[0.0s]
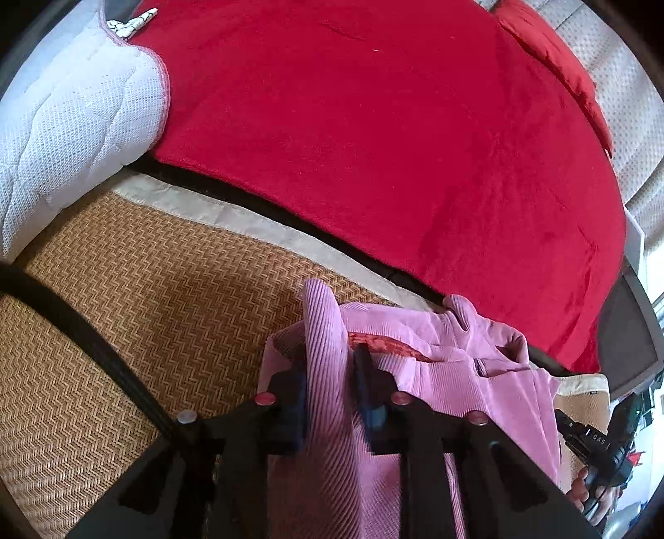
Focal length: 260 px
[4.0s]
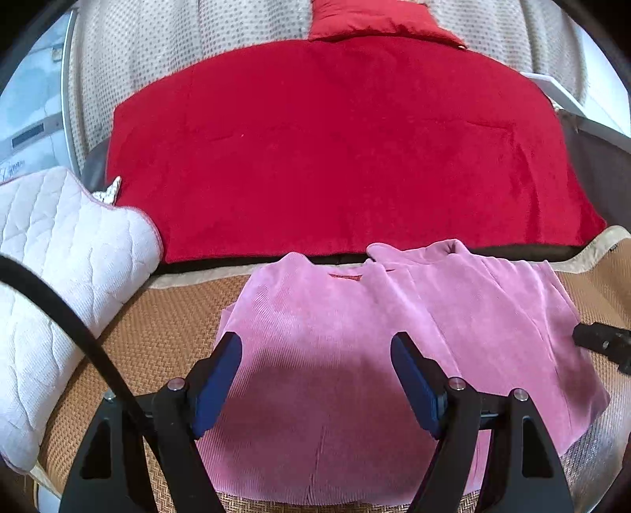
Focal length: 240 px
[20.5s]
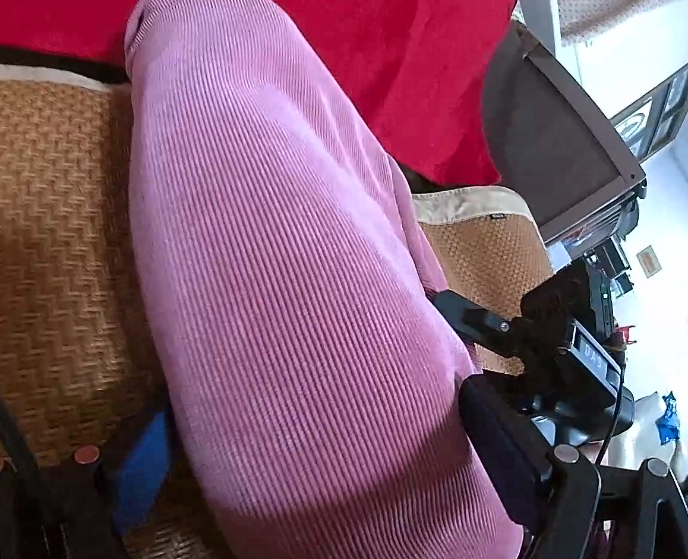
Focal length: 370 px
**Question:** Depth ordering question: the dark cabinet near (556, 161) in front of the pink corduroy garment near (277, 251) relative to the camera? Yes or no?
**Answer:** No

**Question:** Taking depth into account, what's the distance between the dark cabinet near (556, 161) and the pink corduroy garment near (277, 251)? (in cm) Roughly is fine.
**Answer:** 90 cm

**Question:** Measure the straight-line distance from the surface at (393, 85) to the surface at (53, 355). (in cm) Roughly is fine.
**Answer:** 43 cm

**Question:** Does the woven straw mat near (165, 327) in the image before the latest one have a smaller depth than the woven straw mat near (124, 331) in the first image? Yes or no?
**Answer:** No

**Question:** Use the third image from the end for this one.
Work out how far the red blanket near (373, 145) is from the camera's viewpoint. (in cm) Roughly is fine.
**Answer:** 29 cm

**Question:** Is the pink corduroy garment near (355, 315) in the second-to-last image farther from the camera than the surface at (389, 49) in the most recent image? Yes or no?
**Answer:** No

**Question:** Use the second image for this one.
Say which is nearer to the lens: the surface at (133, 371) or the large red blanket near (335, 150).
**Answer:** The surface at (133, 371)

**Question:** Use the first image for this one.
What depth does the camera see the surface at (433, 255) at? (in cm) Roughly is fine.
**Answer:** 33 cm

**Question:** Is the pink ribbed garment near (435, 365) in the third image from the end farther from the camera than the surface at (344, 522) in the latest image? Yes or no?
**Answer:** Yes

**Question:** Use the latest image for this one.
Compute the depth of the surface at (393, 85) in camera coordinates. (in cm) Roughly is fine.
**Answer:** 40 cm

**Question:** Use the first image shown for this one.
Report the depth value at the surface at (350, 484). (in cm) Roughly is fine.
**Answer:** 7 cm

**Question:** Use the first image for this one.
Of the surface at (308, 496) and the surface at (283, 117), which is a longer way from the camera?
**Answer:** The surface at (283, 117)

